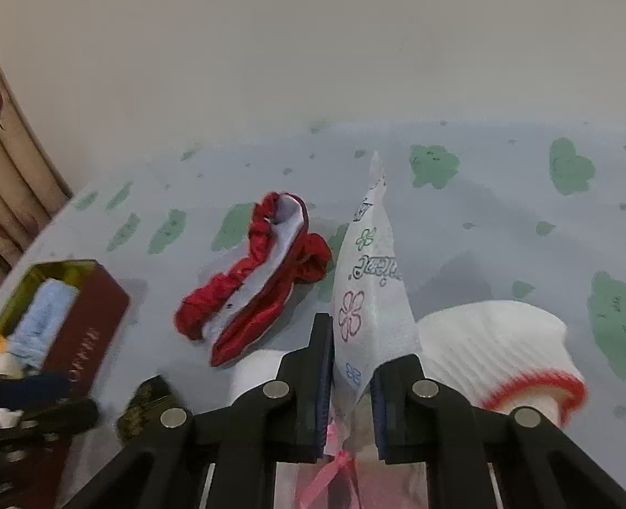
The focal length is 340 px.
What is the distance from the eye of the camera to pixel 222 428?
0.07 metres

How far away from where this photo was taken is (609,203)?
18.2 cm

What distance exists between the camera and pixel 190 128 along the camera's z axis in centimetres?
44.9

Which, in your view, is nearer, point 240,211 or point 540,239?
point 540,239

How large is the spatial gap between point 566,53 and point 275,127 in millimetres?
342

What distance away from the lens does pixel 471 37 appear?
0.24 metres

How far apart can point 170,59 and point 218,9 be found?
0.365 ft

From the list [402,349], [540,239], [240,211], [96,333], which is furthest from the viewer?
[240,211]

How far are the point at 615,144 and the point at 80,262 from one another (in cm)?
52.9

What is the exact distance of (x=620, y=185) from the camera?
0.611ft

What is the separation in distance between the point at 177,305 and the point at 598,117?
0.44m

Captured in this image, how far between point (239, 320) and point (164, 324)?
0.10 metres

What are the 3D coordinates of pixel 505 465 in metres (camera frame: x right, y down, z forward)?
(0.043, 0.050, 0.057)

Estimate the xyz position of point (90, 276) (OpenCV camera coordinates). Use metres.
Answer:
(-0.191, 0.021, 0.242)

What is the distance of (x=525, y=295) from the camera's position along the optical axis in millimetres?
168

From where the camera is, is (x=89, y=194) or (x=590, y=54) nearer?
(x=590, y=54)

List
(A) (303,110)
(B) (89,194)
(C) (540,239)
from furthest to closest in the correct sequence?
(B) (89,194) > (A) (303,110) > (C) (540,239)

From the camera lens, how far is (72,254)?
0.41 m

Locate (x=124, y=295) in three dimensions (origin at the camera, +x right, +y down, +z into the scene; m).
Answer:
(-0.177, 0.040, 0.278)

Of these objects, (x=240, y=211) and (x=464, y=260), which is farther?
(x=240, y=211)

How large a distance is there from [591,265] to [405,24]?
0.26m

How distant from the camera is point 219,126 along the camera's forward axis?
1.406 feet

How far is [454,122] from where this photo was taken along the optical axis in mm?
303
